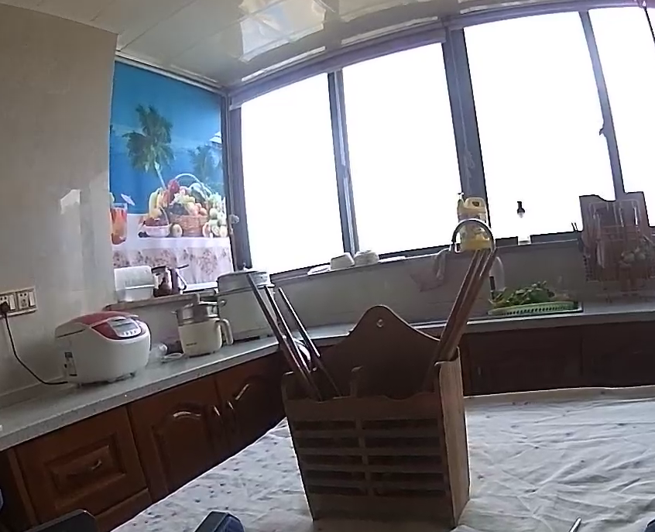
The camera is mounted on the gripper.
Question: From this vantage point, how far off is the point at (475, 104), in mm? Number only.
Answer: 2153

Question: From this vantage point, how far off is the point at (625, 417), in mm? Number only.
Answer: 491

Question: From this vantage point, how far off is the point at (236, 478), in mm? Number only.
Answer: 532

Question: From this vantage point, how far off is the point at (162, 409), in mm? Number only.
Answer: 1247

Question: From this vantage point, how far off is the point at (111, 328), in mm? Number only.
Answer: 1366

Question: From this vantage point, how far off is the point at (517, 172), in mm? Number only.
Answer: 2044

